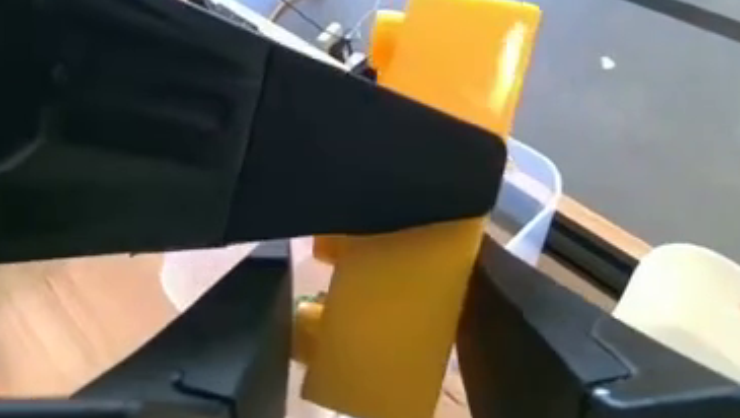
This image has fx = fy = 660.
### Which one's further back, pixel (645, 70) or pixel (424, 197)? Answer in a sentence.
The farther one is pixel (645, 70).

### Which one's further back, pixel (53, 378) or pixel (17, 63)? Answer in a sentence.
The farther one is pixel (53, 378).

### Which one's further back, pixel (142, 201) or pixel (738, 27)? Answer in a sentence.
The farther one is pixel (738, 27).

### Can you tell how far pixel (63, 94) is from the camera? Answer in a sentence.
The depth is 8.1 cm.

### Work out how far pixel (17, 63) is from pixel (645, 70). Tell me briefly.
Roughly 174.7 cm.

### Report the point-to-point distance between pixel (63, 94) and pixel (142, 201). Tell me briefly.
Best guess: 1.7 cm.

